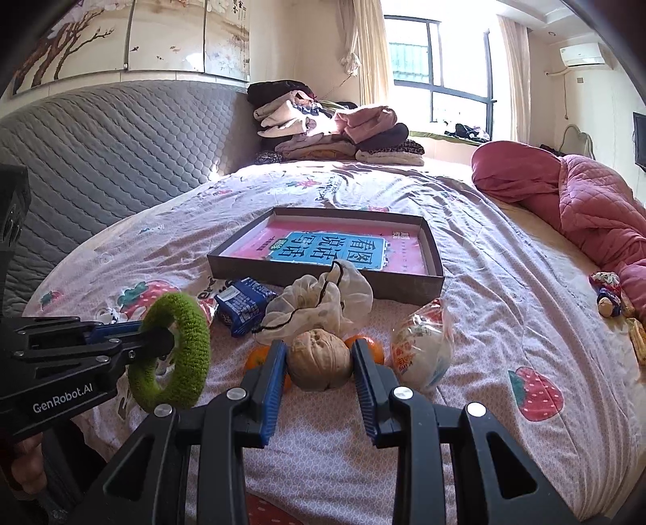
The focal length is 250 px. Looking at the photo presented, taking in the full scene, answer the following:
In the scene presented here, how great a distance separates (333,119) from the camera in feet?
4.075

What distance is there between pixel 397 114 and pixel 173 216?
49.11 inches

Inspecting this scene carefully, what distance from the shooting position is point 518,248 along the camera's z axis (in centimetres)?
35.5

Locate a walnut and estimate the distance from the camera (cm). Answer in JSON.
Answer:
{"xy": [318, 358], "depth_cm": 10.5}

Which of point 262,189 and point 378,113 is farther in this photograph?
point 378,113

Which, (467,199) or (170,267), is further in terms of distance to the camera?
(467,199)

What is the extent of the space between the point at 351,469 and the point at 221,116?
1463 millimetres

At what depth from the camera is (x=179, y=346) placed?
113 millimetres

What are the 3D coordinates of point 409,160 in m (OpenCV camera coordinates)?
(0.480, -0.662, 1.162)

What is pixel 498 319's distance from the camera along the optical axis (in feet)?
0.746

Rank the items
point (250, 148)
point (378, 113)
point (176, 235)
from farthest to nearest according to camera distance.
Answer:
point (250, 148)
point (378, 113)
point (176, 235)

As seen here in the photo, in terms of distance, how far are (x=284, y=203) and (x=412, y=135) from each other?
8.481 feet

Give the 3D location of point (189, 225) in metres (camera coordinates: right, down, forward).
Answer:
(-0.304, -0.133, 0.511)

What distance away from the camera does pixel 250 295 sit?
0.800 ft

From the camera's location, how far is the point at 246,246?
0.398 meters

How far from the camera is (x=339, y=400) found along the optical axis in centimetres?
17.5

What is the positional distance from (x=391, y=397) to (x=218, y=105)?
147.3 centimetres

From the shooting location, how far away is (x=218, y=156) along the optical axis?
41.69 inches
